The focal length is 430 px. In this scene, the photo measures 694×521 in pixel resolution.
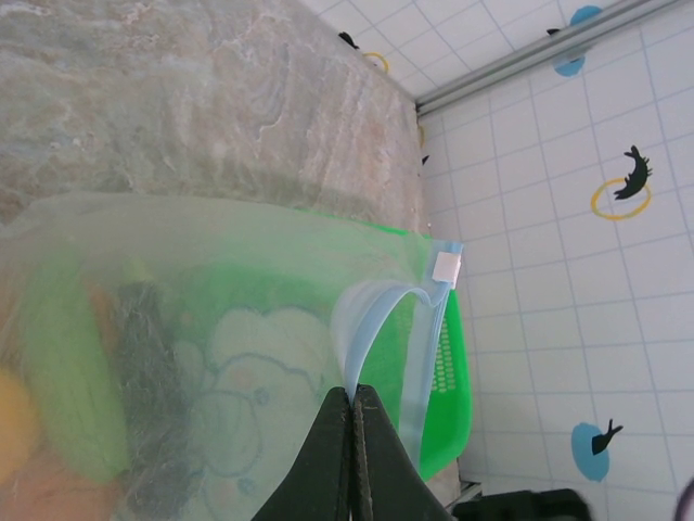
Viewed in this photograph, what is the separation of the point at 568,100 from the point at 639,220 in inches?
9.42

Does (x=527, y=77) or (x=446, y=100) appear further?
(x=446, y=100)

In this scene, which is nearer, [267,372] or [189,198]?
[267,372]

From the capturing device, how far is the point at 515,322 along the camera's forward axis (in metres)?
0.735

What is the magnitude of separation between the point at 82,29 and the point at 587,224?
0.708 meters

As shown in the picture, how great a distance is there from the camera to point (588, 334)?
2.182 feet

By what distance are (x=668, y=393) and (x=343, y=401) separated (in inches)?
27.69

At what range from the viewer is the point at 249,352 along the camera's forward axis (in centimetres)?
29.7

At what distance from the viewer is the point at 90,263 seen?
29.4 cm

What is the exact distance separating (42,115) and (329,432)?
34.8cm

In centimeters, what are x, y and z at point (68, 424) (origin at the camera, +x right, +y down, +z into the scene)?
(-17.1, 10.0, 25.9)

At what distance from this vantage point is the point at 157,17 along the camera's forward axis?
0.399 m

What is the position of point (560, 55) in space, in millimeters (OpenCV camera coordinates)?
(374, -360, 734)

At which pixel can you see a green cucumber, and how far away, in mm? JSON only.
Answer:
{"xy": [65, 369], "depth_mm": 265}

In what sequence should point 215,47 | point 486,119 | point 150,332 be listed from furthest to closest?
point 486,119 → point 215,47 → point 150,332

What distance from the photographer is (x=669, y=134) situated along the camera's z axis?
0.633 m

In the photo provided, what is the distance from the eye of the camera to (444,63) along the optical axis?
78.1 cm

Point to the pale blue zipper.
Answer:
[373, 315]

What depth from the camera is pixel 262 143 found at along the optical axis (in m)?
0.479
